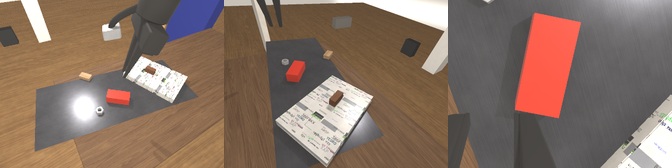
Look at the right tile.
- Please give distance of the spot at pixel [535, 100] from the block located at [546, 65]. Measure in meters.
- 0.035m.
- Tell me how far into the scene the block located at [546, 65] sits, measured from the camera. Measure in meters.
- 0.266m.
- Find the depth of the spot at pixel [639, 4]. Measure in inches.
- 11.9in.
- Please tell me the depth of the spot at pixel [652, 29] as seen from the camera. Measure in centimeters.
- 31.0cm.
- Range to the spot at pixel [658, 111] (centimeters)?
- 32.0cm.
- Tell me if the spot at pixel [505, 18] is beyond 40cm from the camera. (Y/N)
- N.
